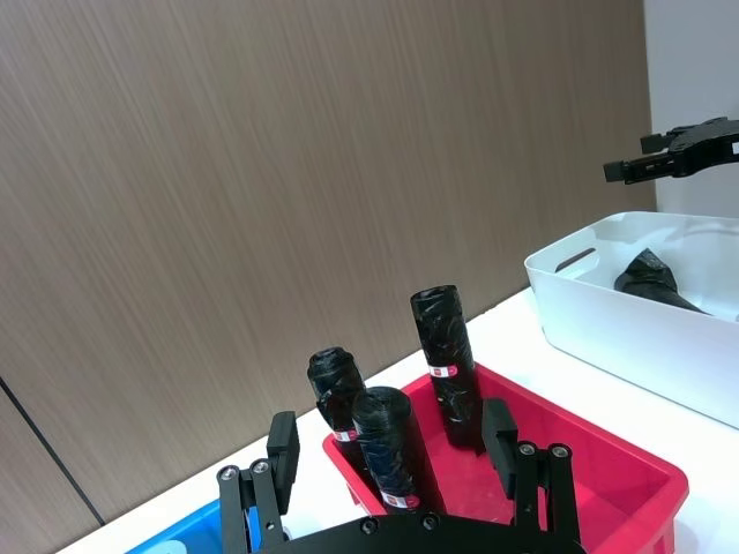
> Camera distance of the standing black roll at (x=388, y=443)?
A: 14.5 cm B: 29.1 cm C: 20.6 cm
B
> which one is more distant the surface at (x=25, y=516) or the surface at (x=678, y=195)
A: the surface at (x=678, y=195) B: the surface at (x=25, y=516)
A
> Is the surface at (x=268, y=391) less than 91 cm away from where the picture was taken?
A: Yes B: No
A
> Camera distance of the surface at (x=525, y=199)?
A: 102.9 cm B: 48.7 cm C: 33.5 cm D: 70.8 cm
D
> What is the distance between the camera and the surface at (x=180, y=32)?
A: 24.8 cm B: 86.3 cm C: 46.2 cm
C
